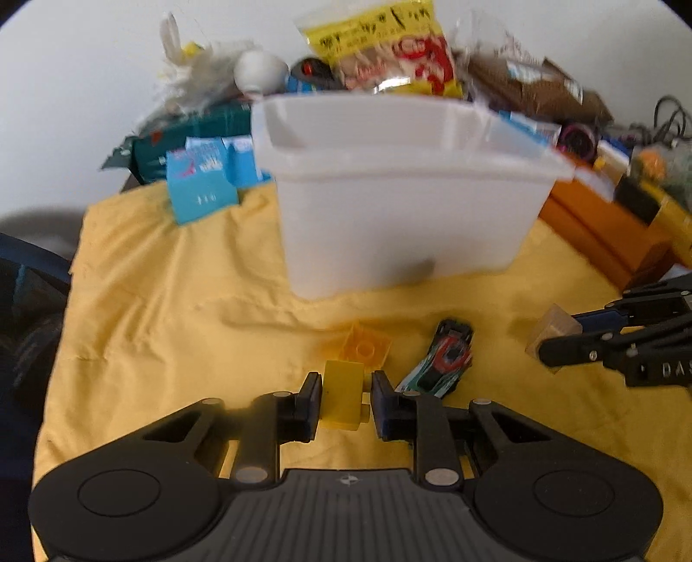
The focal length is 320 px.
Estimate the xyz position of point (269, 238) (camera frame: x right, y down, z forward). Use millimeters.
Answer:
(-78, -71, 324)

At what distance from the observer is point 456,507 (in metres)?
0.050

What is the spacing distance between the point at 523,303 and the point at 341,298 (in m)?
0.181

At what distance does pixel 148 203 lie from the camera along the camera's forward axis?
0.338m

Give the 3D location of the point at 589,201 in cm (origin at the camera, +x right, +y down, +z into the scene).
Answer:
(32.6, -14.0, 32.0)

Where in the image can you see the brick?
[344,398]

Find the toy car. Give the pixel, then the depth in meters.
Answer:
[445, 359], 0.210 meters

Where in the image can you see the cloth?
[173,311]

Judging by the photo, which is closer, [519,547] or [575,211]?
[519,547]

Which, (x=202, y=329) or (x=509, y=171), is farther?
(x=202, y=329)

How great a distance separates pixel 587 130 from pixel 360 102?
0.428 meters

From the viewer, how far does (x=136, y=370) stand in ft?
0.687

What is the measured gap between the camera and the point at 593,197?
1.024 ft

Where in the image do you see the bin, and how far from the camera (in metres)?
(402,208), 0.222 metres

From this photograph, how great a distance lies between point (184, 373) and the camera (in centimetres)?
21.2

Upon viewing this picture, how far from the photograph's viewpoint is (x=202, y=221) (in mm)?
345

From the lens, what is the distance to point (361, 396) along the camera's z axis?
13.8cm

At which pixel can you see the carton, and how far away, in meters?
(201, 184), 0.322 meters

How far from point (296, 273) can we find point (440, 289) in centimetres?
13.3

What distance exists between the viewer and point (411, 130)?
1.089 feet

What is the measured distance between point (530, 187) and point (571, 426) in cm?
20.3

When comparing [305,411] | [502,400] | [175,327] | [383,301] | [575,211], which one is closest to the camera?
[305,411]
